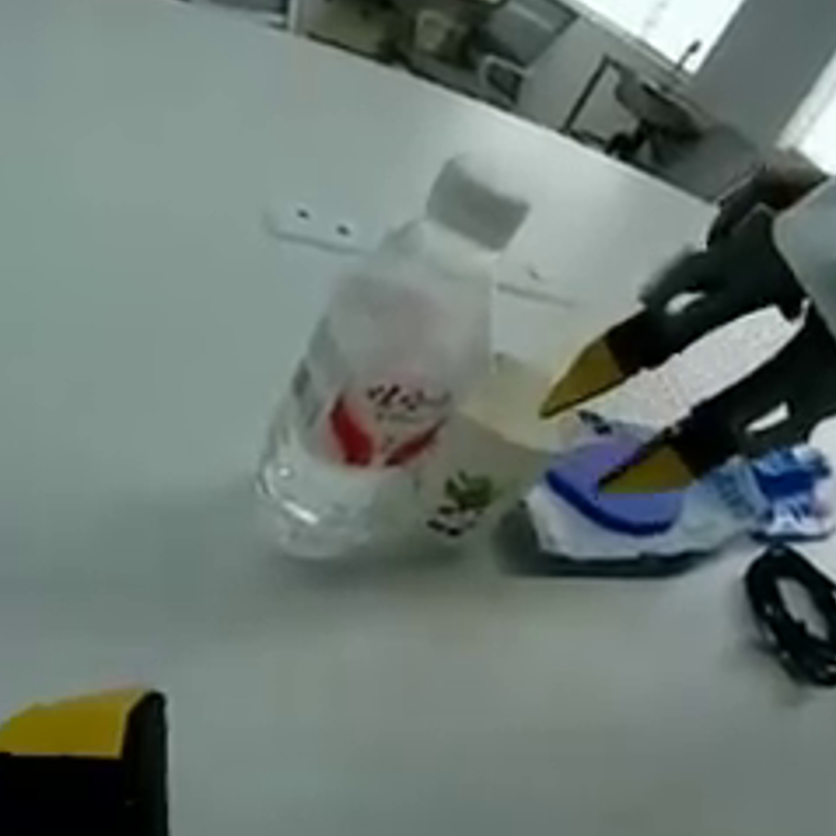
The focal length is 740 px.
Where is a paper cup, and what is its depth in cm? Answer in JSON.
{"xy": [498, 449], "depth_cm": 30.7}
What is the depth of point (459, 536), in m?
0.345
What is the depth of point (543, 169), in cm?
101.9
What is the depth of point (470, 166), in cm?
23.2
